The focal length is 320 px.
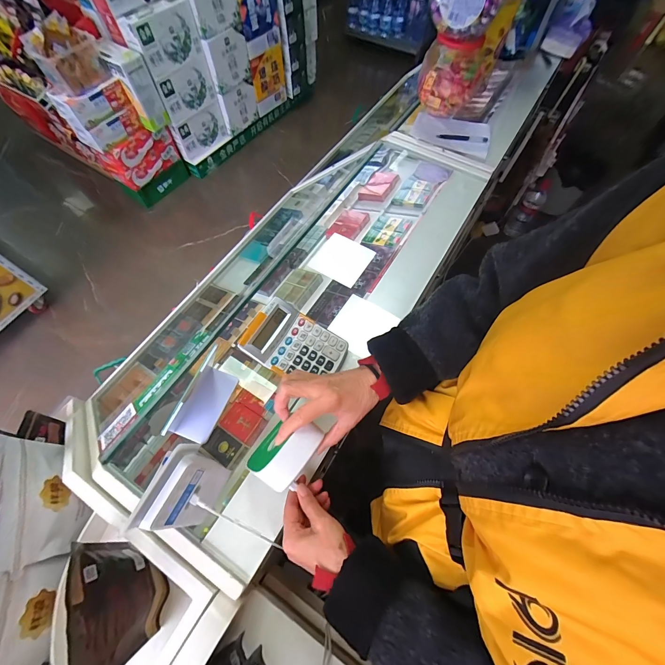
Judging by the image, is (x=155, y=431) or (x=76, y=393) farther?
(x=76, y=393)

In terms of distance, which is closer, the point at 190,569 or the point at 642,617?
the point at 642,617

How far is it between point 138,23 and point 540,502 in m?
1.892

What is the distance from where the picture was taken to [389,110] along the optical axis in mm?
1182

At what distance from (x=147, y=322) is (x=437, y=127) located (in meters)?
1.363

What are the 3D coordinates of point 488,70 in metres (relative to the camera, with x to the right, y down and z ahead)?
(0.369, -0.620, 0.752)

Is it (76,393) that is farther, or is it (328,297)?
(76,393)

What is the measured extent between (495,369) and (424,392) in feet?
0.603

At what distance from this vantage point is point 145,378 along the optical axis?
788 mm

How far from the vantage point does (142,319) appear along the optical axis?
1.457m

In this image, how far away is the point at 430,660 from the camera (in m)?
0.277

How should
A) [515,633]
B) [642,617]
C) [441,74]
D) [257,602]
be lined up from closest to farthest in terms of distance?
[642,617] → [515,633] → [257,602] → [441,74]

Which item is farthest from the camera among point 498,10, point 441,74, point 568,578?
point 441,74

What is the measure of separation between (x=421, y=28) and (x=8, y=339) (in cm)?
296.6

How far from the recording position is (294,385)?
0.384 metres

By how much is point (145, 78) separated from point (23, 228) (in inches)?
57.83

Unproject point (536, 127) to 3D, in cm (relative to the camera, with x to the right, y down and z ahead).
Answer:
(74.1, -74.5, 115.7)

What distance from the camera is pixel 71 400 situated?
74.7cm

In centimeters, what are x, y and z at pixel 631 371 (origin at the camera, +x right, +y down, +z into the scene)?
(14.1, 1.8, 14.9)

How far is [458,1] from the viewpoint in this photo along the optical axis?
0.561 meters

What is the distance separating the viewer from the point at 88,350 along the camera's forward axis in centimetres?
138.4

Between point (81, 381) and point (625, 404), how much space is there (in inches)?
65.90

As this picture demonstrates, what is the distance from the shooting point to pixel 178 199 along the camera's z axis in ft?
5.702
